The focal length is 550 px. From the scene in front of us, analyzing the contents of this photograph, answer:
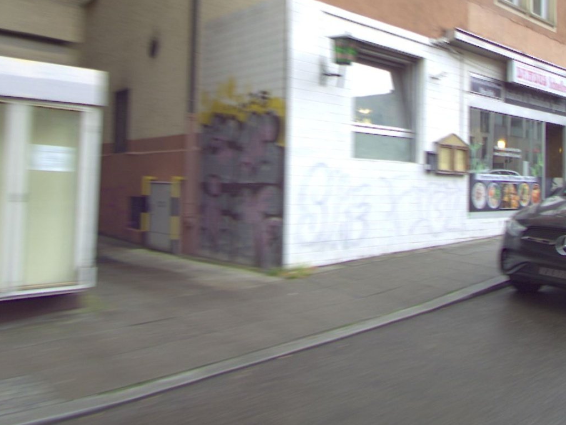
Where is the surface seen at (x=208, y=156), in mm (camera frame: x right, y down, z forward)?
(-1165, -828, 8442)

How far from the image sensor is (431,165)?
30.0ft

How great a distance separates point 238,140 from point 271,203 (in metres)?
1.14

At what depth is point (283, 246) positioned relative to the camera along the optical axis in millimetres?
7170

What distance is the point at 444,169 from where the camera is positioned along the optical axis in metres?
9.40

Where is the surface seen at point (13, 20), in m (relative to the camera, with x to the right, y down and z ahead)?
(-2.40, -1.64, 4.72)

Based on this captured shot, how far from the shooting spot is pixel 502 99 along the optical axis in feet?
35.4

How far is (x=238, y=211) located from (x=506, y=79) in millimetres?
6407

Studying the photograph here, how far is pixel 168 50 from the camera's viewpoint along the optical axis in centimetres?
932

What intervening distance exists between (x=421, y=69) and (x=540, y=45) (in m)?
4.49

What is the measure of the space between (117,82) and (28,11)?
610 centimetres

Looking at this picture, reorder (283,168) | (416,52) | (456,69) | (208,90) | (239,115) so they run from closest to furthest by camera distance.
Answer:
(283,168), (239,115), (208,90), (416,52), (456,69)

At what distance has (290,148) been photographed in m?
7.10

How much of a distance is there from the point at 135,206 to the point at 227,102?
319cm

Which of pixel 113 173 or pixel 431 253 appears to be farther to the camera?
pixel 113 173

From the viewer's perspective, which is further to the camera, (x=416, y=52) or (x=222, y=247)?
(x=416, y=52)

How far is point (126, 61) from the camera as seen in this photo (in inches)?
415

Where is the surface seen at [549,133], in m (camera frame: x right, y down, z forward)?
(6.39, -1.83, 13.33)

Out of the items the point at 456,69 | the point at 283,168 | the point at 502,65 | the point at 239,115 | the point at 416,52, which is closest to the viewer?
the point at 283,168

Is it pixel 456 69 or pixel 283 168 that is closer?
pixel 283 168

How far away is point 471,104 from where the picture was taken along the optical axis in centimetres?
1022

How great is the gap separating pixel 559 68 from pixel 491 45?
2955mm

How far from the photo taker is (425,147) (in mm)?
9188
